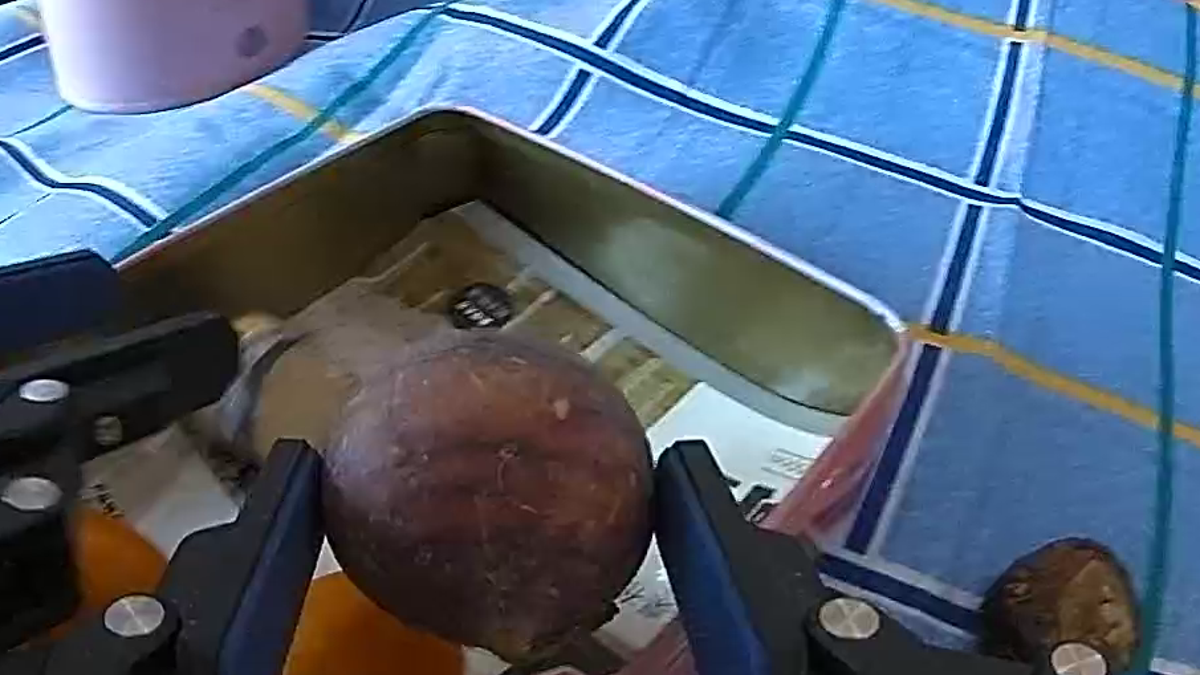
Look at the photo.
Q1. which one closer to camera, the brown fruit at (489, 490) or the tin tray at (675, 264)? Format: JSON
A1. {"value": "brown fruit"}

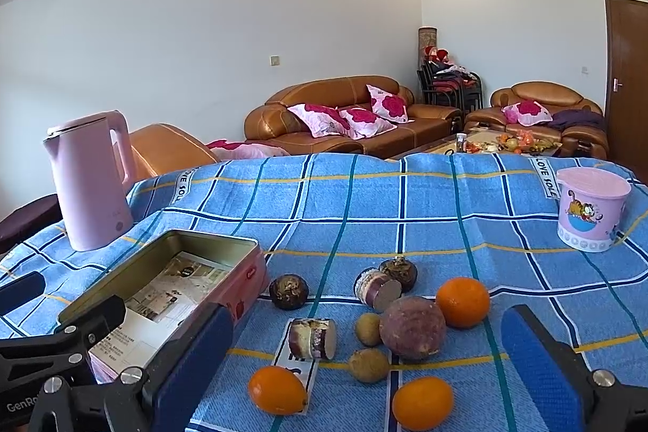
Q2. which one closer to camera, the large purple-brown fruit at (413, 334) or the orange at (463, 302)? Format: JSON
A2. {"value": "large purple-brown fruit"}

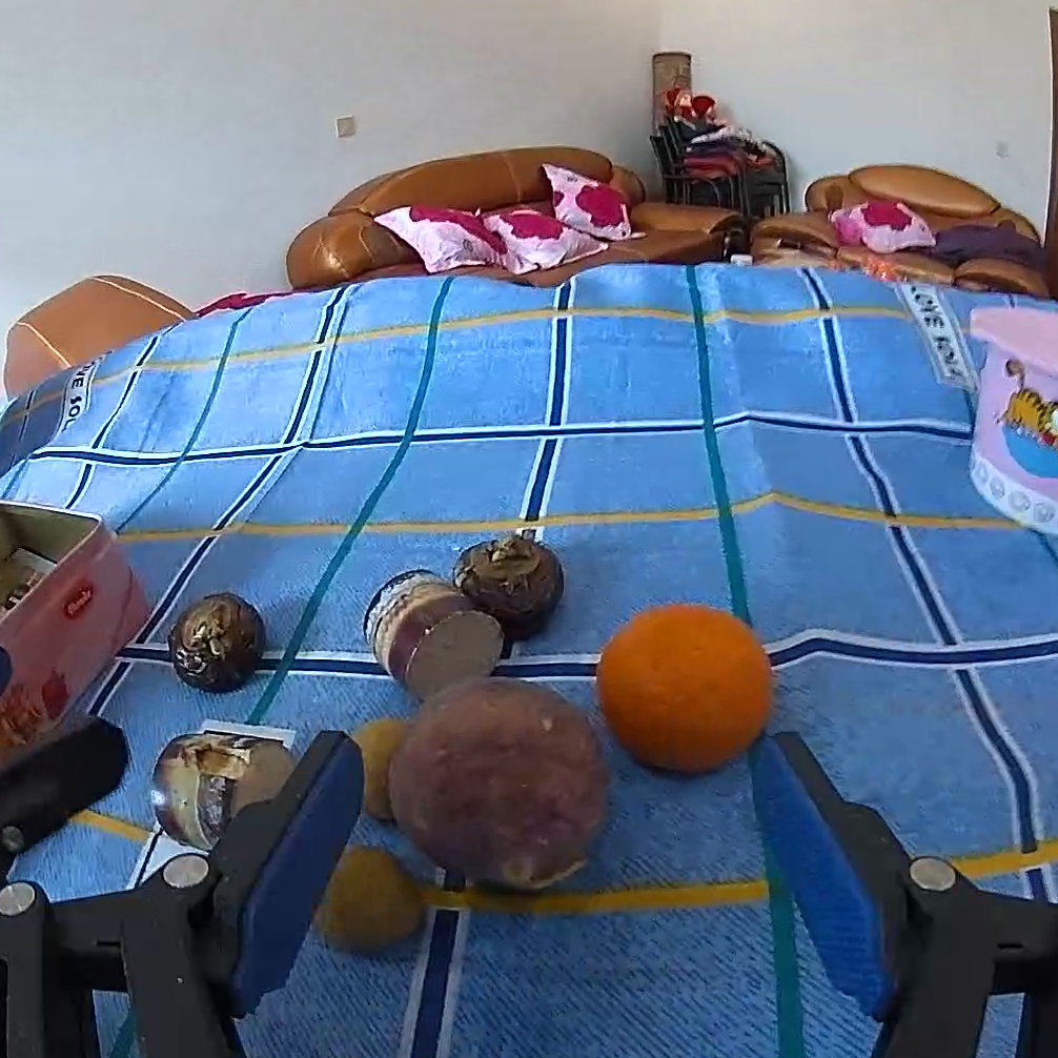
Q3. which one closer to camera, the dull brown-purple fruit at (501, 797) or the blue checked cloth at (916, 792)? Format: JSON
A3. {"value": "dull brown-purple fruit"}

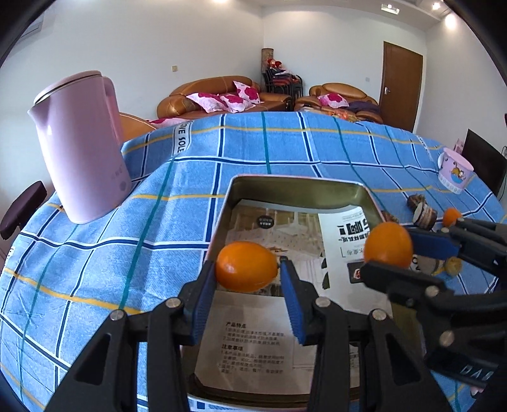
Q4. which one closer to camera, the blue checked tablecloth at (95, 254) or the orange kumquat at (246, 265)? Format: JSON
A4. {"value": "orange kumquat"}

